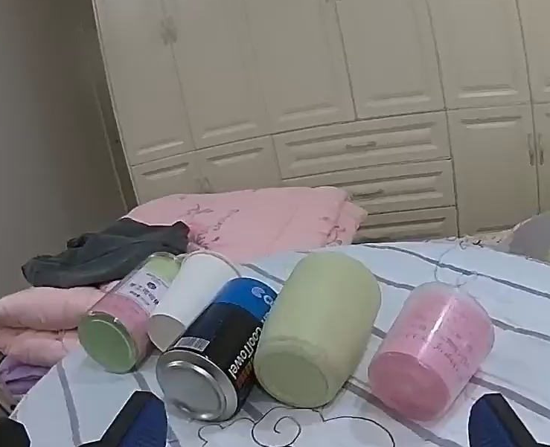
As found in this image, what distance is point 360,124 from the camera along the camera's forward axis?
6.526 feet

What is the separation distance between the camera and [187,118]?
2187 mm

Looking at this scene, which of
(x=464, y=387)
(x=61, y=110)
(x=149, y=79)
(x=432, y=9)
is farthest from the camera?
(x=61, y=110)

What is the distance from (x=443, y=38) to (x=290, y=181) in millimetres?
961

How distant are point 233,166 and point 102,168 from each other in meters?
1.933

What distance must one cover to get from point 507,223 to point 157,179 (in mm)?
1737

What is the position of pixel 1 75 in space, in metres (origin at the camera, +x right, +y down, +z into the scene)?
(-1.901, -1.075, 2.672)

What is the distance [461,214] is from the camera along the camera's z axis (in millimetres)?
1983

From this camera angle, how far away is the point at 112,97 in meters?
2.246

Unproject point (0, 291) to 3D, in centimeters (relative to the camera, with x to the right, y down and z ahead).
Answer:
(-178.5, 37.9, 256.6)

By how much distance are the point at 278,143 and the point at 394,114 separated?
545mm

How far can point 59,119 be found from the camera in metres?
3.205

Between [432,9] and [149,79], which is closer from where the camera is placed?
[432,9]

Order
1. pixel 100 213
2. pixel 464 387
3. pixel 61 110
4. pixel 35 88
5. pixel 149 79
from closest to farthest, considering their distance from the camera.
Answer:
pixel 464 387, pixel 149 79, pixel 35 88, pixel 61 110, pixel 100 213

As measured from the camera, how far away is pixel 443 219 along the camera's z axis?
2.012 meters

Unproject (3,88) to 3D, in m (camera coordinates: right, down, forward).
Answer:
(-1.883, -0.983, 2.688)

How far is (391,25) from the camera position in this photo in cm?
181.2

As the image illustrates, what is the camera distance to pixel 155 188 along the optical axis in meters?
2.343

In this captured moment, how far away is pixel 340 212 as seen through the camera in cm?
152.5

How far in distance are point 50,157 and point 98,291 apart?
2.500 meters

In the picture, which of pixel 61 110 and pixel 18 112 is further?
pixel 61 110

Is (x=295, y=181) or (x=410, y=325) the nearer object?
(x=410, y=325)

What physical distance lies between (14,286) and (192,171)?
1.530 metres
